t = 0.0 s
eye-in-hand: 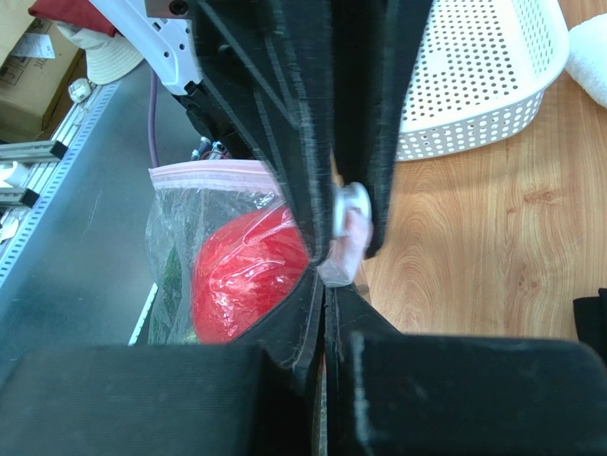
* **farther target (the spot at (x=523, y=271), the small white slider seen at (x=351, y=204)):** The spot at (x=523, y=271).
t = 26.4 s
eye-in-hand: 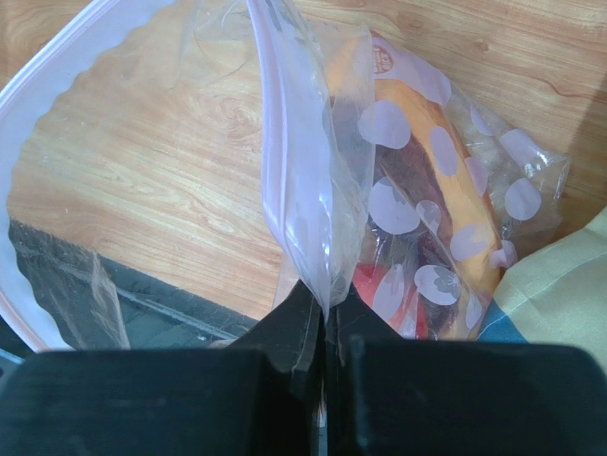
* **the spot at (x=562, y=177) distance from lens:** 267 millimetres.
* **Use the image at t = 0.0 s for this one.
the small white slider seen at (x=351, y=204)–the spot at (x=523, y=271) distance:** 317 millimetres.
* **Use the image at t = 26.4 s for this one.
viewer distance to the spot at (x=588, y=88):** 249 millimetres.
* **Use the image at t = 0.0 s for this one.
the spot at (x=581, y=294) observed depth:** 333 millimetres.
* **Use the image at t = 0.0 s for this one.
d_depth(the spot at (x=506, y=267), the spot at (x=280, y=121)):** 254 millimetres.
